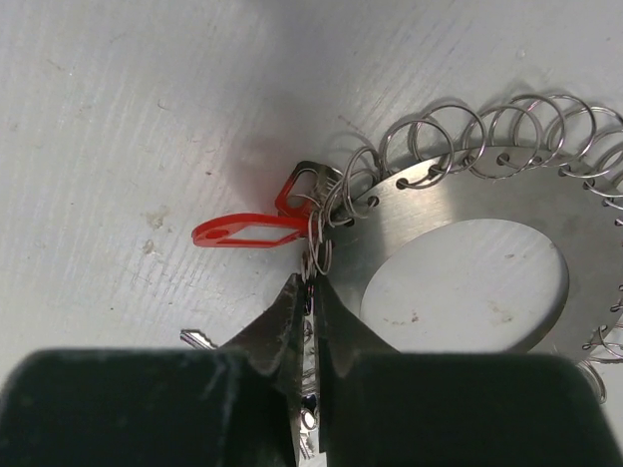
- farther one between pixel (27,298) and pixel (22,14): Pixel (27,298).
- pixel (432,106) depth: 125 millimetres.
- depth to pixel (479,322): 173 millimetres.
- direct distance pixel (256,299)–pixel (432,106): 100 millimetres.
- pixel (363,153) distance to camera: 132 millimetres.
- pixel (256,299) distance from lens: 163 millimetres.
- pixel (388,231) distance from viewpoint: 145 millimetres.
